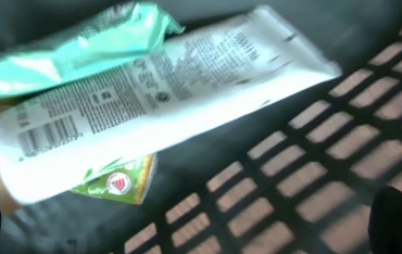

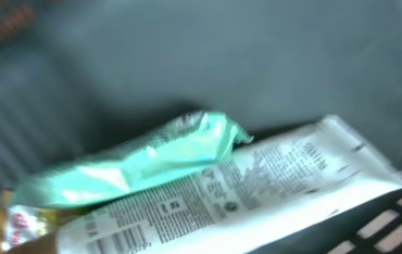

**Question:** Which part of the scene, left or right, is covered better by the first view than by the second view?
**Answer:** Right.

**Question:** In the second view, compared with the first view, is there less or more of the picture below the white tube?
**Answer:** Less.

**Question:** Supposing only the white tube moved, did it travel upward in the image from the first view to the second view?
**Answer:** No.

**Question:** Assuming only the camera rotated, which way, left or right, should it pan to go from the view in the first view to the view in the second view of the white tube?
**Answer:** Left.

